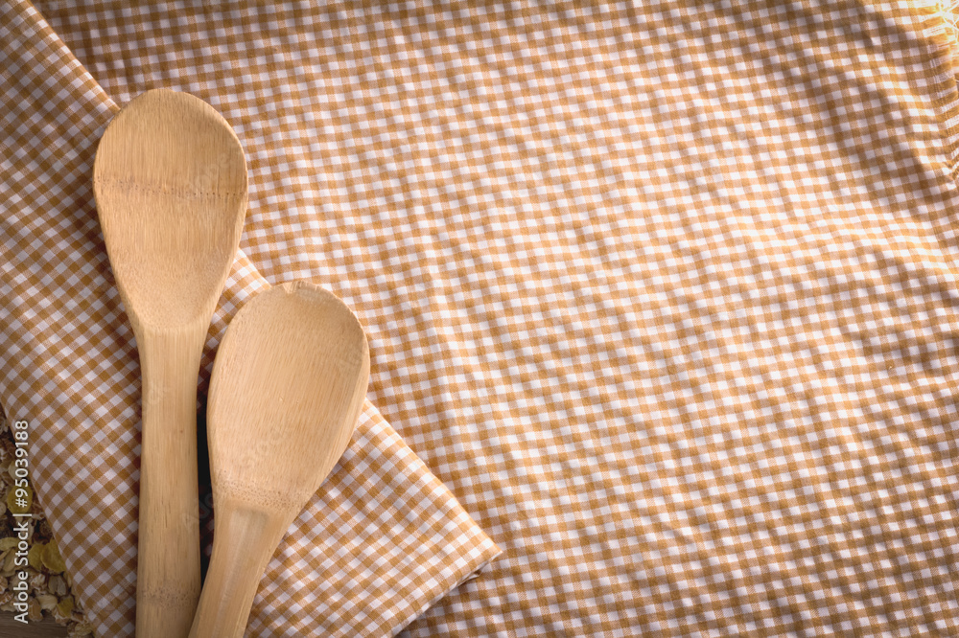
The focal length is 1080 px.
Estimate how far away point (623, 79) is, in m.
0.51
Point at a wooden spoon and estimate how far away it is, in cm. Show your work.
Pixel: (170, 312)
Edge pixels: (166, 634), (170, 94)
Size in pixels = sqrt((170 - 166)^2 + (634 - 94)^2) = 540 px
Physical size: about 22.0 cm
Depth = focal length * physical size / size in pixels = 1080 * 22.0 / 540 = 44.0 cm
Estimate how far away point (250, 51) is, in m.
0.50
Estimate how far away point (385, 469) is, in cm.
44.1
